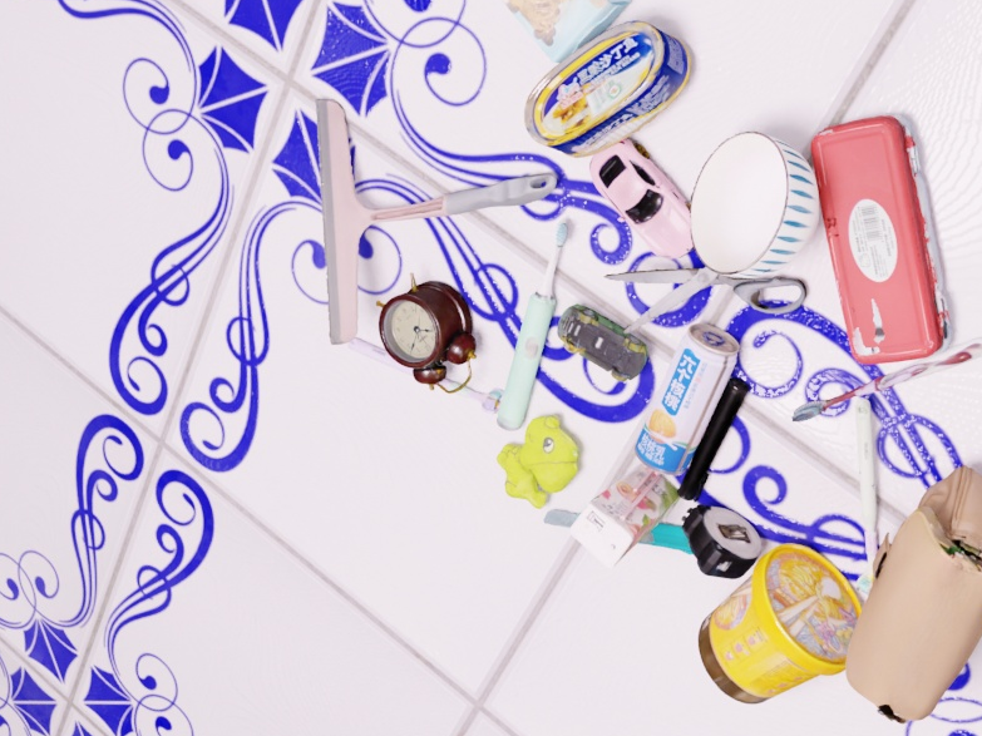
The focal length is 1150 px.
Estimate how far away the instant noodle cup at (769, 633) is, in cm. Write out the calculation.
Edges: (839, 570), (727, 695)
Real span across the line of sight ≈ 15.1 cm
Span in the image = √((839 - 727)² + (695 - 570)²) = 168 px
Depth = focal length · real span / span in the image = 1150 · 15.1 / 168 = 103.4 cm
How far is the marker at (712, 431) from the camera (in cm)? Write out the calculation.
Edges: (740, 378), (683, 499)
Real span across the line of sight ≈ 12.3 cm
Span in the image = √((740 - 683)² + (499 - 378)²) = 134 px
Depth = focal length · real span / span in the image = 1150 · 12.3 / 134 = 105.6 cm
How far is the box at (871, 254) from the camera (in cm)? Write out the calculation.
Edges: (861, 118), (907, 361)
Real span across the line of sight ≈ 20.1 cm
Span in the image = √((907 - 861)² + (361 - 118)²) = 247 px
Depth = focal length · real span / span in the image = 1150 · 20.1 / 247 = 93.6 cm
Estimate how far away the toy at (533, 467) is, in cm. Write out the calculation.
Edges: (569, 432), (507, 494)
Real span across the line of sight ≈ 8.7 cm
Span in the image = √((569 - 507)² + (494 - 432)²) = 88 px
Depth = focal length · real span / span in the image = 1150 · 8.7 / 88 = 113.7 cm
